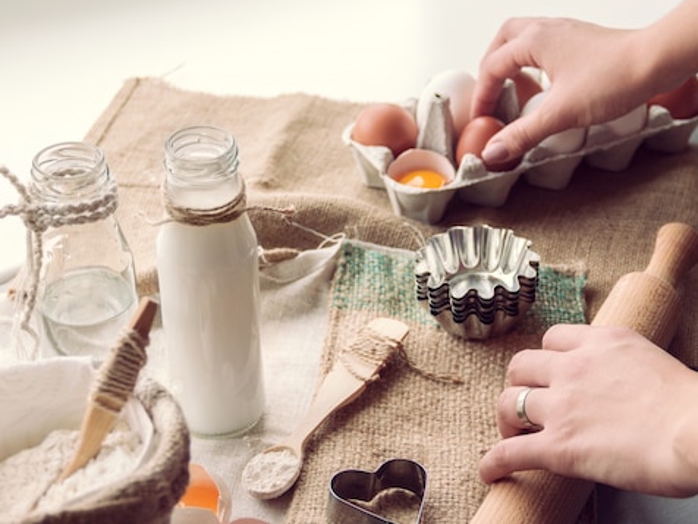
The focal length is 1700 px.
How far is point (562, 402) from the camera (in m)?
0.98
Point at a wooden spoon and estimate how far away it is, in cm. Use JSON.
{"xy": [323, 405], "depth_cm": 107.4}
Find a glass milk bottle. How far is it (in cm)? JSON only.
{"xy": [208, 285], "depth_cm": 101.2}
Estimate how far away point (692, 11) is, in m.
1.21
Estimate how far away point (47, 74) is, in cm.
148.5
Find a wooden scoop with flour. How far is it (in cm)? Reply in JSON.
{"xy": [113, 386], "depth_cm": 86.4}
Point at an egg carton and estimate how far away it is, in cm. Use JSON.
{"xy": [533, 163], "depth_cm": 128.1}
